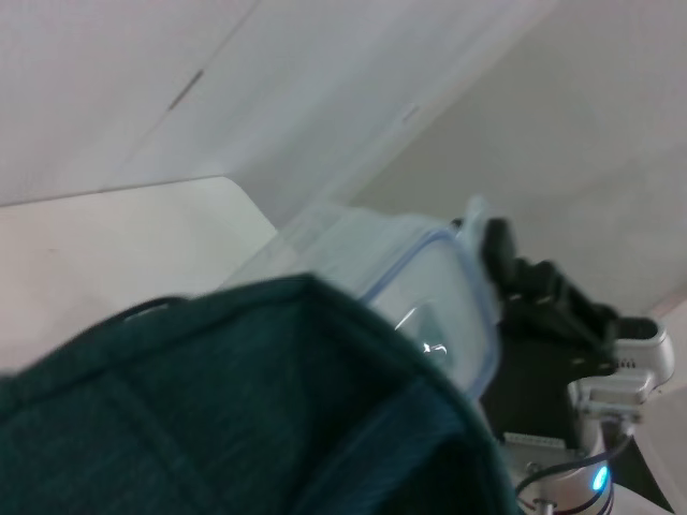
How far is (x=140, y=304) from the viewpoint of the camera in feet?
1.728

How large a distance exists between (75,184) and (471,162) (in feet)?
3.686

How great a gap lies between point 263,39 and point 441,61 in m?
0.573

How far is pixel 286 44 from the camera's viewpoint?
58.0 cm

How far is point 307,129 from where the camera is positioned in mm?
848

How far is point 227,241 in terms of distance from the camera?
69.7 cm

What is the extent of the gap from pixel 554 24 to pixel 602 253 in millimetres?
516

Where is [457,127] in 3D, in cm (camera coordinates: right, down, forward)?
(27.8, -30.6, 150.2)

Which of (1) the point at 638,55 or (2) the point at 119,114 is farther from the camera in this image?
(1) the point at 638,55

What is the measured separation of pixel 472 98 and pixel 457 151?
0.123 metres

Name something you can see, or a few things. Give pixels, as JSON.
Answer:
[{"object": "teal fabric", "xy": [248, 408]}]

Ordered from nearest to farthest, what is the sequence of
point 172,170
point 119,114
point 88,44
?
point 88,44, point 119,114, point 172,170

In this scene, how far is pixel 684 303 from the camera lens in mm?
1486

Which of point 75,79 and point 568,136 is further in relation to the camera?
point 568,136

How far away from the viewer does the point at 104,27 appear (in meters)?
0.386

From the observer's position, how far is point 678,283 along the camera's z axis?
4.836ft

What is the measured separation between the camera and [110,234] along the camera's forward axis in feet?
1.839

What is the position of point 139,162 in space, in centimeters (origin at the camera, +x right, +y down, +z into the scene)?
(-17.6, -8.7, 58.6)
